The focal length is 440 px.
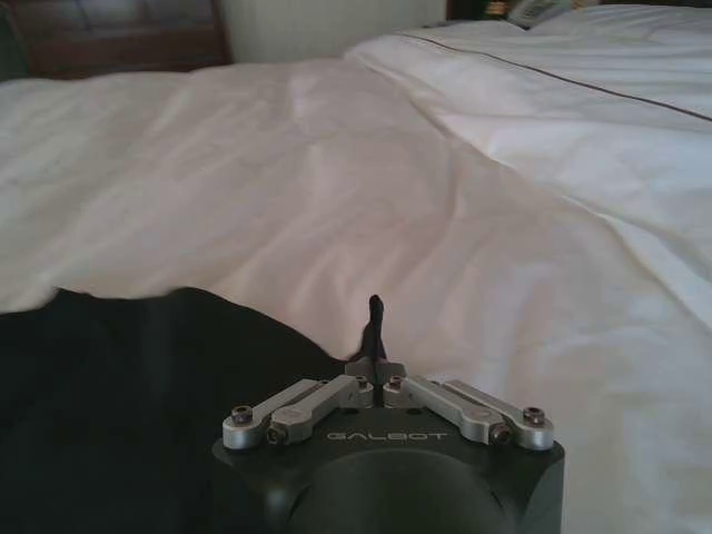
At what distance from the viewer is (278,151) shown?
2.136 feet

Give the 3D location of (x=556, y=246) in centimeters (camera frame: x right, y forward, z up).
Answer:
(18.8, 39.7, 2.3)

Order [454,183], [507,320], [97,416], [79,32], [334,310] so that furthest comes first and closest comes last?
1. [79,32]
2. [454,183]
3. [334,310]
4. [507,320]
5. [97,416]

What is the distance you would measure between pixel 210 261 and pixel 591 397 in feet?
1.130

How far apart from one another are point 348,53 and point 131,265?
119.1 centimetres

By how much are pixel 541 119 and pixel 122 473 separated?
556 mm

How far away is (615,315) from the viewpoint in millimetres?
327

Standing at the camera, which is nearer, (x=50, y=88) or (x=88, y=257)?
(x=88, y=257)

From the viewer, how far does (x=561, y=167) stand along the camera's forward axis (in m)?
0.490

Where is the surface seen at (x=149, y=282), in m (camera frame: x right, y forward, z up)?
(-0.189, 0.408, -0.010)

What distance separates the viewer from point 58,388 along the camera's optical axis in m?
0.304

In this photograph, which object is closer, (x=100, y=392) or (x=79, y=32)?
(x=100, y=392)

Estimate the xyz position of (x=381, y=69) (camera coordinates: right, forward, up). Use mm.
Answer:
(77, 1123, 522)

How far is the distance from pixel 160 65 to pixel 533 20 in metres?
2.088

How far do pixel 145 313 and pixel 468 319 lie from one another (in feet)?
0.833

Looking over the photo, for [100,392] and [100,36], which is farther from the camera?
[100,36]

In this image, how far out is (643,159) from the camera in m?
0.414

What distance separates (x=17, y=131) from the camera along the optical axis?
2.941ft

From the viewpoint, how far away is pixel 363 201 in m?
0.505

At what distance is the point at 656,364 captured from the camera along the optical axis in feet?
0.957

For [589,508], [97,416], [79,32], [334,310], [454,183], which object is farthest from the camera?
[79,32]

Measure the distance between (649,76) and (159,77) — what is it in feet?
4.041

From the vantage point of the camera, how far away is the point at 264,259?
0.430 meters
